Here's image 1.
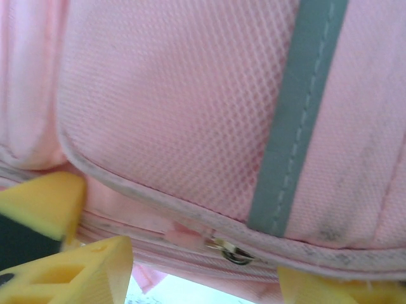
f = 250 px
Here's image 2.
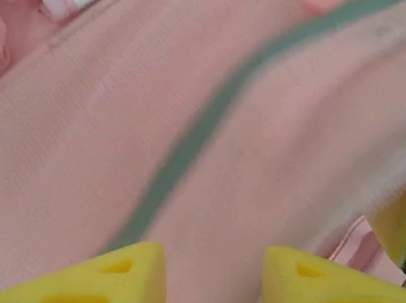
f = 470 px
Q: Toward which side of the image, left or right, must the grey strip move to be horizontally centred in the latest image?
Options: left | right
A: right
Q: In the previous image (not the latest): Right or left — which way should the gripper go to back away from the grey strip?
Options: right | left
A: left
